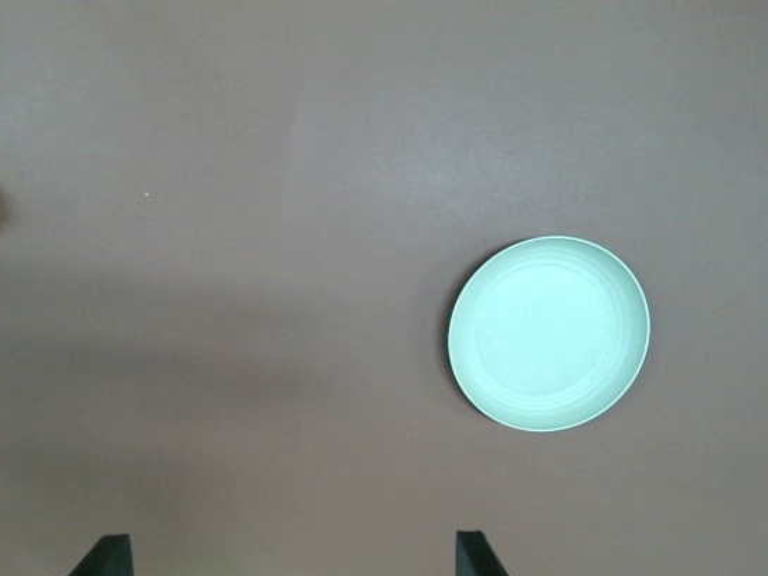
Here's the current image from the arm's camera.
Prompt: Does the green plate seen at (549, 322) measure less than 41 centimetres in width? (Y/N)
Response: Y

Prompt: Keeping the camera still, which direction would the green plate seen at (549, 322) have to move to be centred left-to-right in the image? Answer left or right.
Response: left

